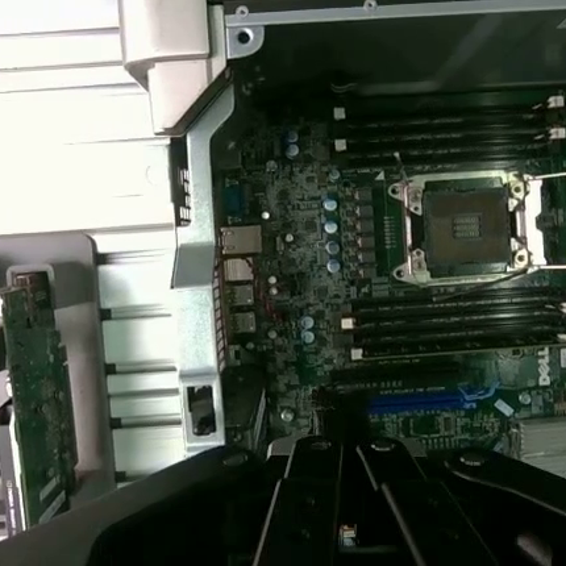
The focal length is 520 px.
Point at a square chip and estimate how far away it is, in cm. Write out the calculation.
Pixel: (465, 223)
Opposite edges: (424, 229), (510, 229)
Apparent size = 510 - 424 = 86 px
True size ≈ 5.8 cm
Depth = focal length · true size / apparent size = 520 · 5.8 / 86 = 35.1 cm
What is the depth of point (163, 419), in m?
0.370
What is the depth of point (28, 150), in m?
0.363
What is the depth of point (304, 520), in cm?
7.8
